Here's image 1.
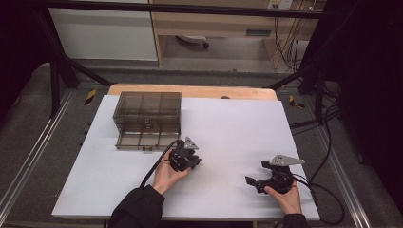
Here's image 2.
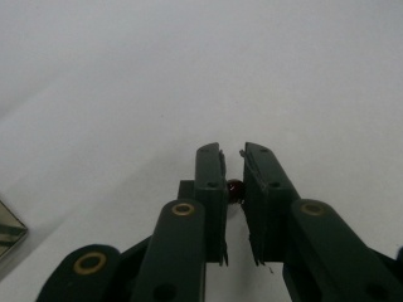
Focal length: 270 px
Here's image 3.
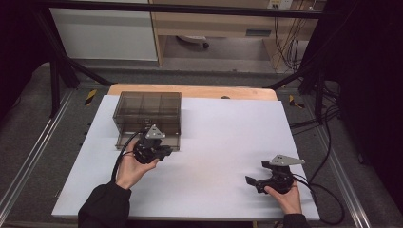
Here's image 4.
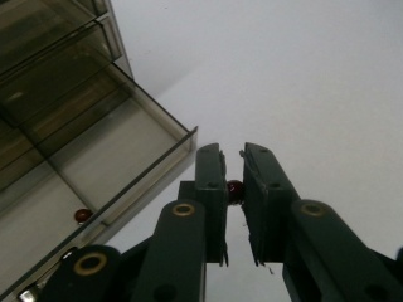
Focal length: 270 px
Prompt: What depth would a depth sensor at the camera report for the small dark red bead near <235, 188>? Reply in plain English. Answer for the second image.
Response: I'd say 3.8 inches.

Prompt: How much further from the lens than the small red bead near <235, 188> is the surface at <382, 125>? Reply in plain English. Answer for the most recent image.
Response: 4.5 inches.

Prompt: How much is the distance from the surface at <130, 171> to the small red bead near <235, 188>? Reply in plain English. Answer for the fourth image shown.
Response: Best guess: 4.3 inches.

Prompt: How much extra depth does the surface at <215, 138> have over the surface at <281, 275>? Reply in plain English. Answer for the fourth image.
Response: 1.5 inches behind.

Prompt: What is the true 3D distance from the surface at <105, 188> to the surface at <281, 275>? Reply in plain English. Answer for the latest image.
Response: 4.9 inches or so.

